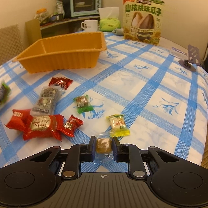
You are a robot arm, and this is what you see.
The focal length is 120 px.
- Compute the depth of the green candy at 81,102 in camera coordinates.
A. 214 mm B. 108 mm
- A
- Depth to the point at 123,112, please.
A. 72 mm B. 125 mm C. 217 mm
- C
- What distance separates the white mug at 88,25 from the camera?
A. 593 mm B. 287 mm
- A
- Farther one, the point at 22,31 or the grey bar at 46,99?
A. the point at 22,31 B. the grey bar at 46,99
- A
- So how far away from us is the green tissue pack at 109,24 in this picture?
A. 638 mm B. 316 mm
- A
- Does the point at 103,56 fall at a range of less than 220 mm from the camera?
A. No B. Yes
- A
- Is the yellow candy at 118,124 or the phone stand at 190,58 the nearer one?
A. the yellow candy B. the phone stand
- A
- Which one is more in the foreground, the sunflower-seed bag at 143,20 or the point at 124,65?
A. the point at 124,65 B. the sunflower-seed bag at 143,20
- A
